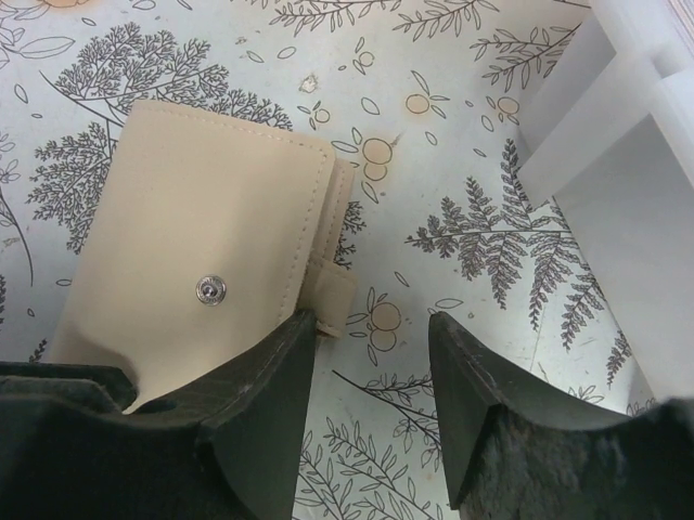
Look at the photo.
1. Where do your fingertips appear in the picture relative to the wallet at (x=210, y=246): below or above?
below
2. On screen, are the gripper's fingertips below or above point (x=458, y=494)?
above
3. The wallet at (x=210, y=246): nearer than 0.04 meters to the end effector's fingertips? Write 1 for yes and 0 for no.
0
